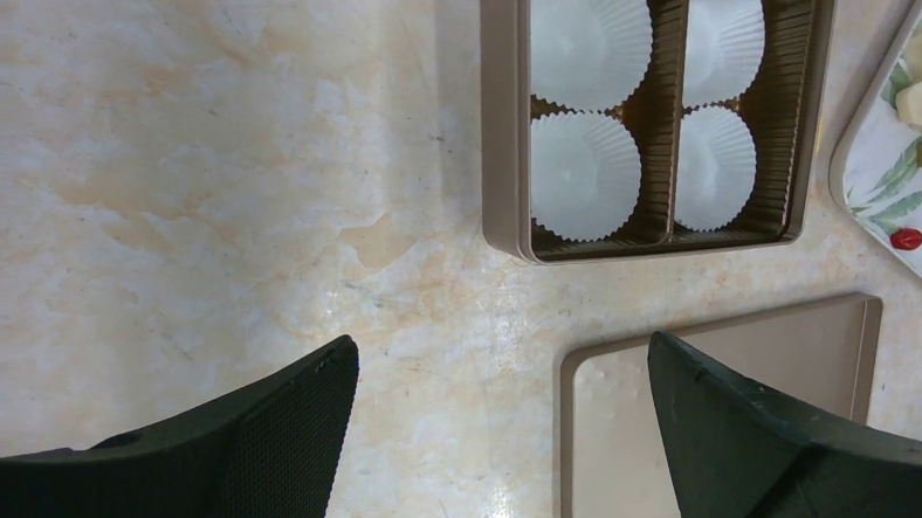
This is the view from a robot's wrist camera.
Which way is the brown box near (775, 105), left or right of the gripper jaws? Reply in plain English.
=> Right, as far as I can tell.
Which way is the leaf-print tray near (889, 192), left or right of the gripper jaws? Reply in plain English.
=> Right, as far as I can tell.
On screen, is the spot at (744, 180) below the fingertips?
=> No.
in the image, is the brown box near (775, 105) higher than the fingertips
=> Yes.
